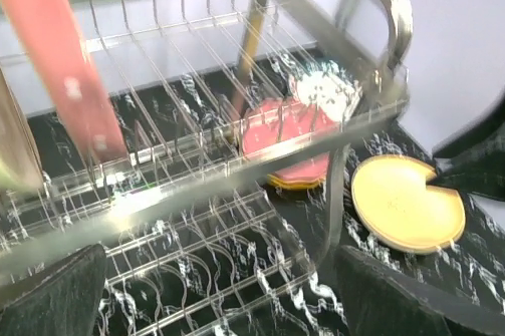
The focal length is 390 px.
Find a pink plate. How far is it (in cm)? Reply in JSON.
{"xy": [33, 0], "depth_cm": 15.8}
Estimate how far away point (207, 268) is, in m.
0.608
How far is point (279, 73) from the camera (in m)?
0.894
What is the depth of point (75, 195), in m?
0.627
